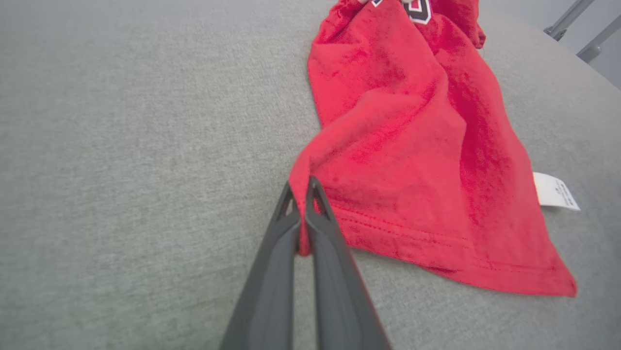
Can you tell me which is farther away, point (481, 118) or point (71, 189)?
The more distant is point (481, 118).

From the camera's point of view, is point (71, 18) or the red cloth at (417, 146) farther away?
Point (71, 18), by depth.

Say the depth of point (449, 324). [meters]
0.124 m or so.

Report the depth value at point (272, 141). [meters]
Somewhere near 0.160 m.

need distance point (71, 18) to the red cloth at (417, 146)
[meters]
About 0.334 m.

